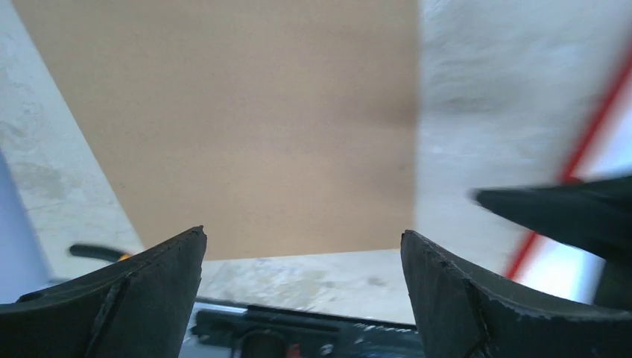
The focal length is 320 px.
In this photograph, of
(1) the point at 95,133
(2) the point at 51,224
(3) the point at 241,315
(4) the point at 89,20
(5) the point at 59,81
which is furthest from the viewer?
(3) the point at 241,315

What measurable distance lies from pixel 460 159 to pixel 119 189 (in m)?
0.341

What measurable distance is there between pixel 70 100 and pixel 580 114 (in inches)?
17.54

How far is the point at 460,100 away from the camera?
269 millimetres

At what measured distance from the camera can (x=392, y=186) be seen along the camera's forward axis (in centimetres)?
31.2

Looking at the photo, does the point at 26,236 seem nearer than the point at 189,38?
No

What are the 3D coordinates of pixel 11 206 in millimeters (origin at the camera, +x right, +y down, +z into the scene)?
(-333, 27, 340)

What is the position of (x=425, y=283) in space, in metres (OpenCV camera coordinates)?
(0.037, 0.036, 0.114)

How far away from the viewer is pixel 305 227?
0.342 metres

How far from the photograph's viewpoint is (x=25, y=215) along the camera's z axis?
355 mm

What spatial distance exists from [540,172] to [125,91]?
385 millimetres

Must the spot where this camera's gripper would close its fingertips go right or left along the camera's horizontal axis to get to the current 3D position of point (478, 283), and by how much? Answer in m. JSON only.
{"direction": "right", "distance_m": 0.049}

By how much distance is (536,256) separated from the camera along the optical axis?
0.355m

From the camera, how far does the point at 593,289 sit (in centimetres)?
17.8

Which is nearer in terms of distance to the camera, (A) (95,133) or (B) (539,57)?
(B) (539,57)

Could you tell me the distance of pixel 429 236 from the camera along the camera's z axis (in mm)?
345

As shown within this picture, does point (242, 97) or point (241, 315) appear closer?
point (242, 97)

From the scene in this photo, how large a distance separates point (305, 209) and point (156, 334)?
235 mm

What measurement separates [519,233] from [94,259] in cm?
49.2

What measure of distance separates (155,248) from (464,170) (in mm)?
275

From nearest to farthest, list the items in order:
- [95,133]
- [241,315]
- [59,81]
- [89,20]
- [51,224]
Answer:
[89,20]
[59,81]
[95,133]
[51,224]
[241,315]

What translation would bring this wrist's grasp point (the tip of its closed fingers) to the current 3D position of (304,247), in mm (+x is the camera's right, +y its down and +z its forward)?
(-11, 50, 210)

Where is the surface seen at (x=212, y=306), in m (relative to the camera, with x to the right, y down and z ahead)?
(-0.145, 0.165, 0.424)

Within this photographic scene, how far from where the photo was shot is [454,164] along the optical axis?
0.981 ft

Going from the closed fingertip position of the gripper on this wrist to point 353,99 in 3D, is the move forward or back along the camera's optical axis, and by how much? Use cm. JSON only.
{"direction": "forward", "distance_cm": 12.1}

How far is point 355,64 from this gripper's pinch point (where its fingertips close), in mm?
163

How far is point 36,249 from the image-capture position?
38.1 cm
